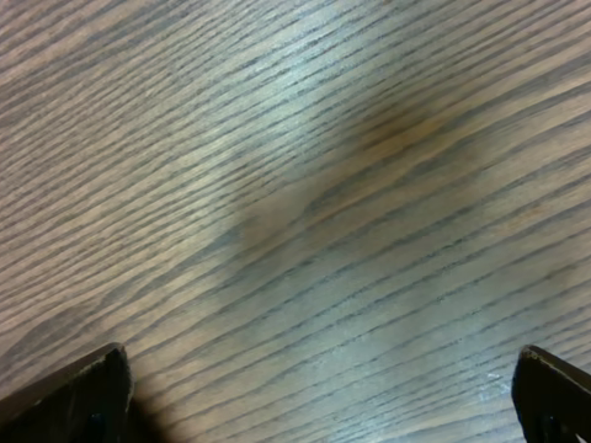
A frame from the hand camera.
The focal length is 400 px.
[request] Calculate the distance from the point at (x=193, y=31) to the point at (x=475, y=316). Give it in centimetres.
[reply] It comes to 15.7 cm.
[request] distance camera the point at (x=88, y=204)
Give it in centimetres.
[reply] The camera is 17.4 cm from the point at (x=88, y=204).
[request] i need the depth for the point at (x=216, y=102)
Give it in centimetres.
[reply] The camera is 15.4 cm from the point at (x=216, y=102).
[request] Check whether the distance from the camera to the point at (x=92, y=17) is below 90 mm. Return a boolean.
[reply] false
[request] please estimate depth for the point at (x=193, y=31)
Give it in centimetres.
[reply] Estimated at 14.8 cm.
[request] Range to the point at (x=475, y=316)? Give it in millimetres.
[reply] 162 mm, roughly.
